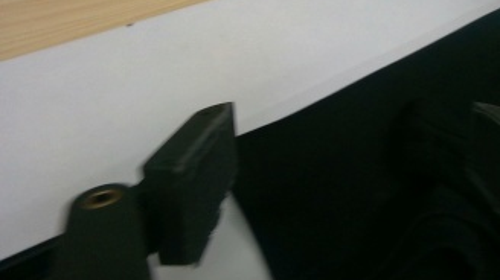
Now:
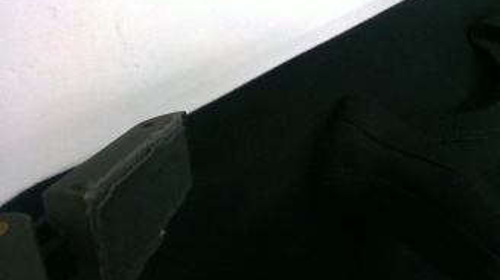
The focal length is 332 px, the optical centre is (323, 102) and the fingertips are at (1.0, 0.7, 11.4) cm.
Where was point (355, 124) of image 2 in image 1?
[422, 116]
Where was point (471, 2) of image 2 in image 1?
out of view
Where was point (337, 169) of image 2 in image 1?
[409, 145]
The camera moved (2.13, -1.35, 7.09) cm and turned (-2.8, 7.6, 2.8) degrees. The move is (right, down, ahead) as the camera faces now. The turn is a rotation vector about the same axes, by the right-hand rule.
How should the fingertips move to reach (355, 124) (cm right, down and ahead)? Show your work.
Same point in image 1: (422, 116)
Lens distortion: small
Without the rotation = (422, 116) rotated by (2.8, -7.6, -2.8) degrees = (376, 96)
Shift in y = 96 − 124 = -28 px
Pixels from centre = 96 − 102 = -6 px
Depth = (focal length × move down − pixels from centre × move ahead) / shift = (332 × (-1.35) − (-6) × 7.09) / (-28) = (-448.2 − (-42.54)) / (-28) = -405.66 / (-28) = 14.5 cm
Right of the camera = (x − centre x) × depth / focal length = (355 − 323) × 14.5 / 332 = 1.4 cm
Down from the camera = (y − centre y) × depth / focal length = (124 − 102) × 14.5 / 332 = 1.0 cm
Offset = (right, down, depth) − fingertips = (1.4, 1.0, 14.5) − (1.0, 0.7, 11.4) = (0.4, 0.3, 3.1) cm
Between the fingers? no
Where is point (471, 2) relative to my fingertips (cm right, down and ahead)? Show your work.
Same point in image 1: out of view, so can't triangulate
Depth ≈ 24.8 cm
Right of the camera = (x − centre x) × depth / focal length = (471 − 323) × 24.8 / 332 = 11.1 cm
Down from the camera = (y − centre y) × depth / focal length = (2 − 102) × 24.8 / 332 = -7.5 cm
Offset = (right, down, depth) − fingertips = (11.1, -7.5, 24.8) − (1.0, 0.7, 11.4) = (10.1, -8.2, 13.4) cm
Between the fingers? no
